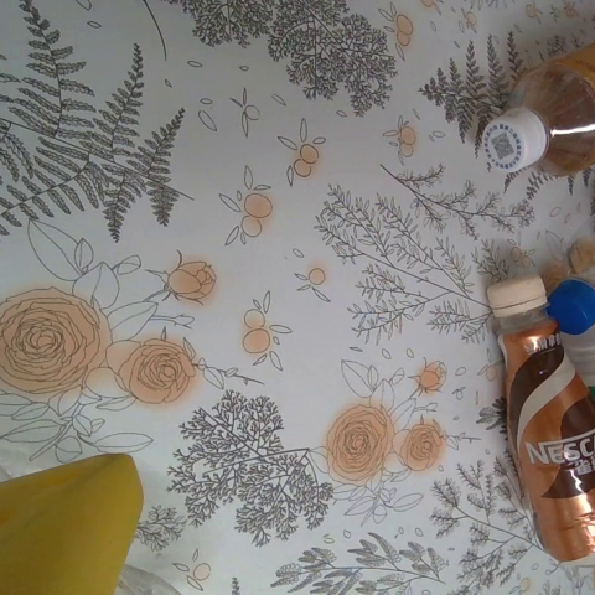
**Question:** To get the brown-labelled bottle seen at (559, 436) out of the picture by the longest sideways route, do I slide it right or left?
**Answer:** Left

**Question:** From the point of view of a person staring straight into this camera, is the brown-labelled bottle seen at (559, 436) toward their right or left?
**Answer:** Left

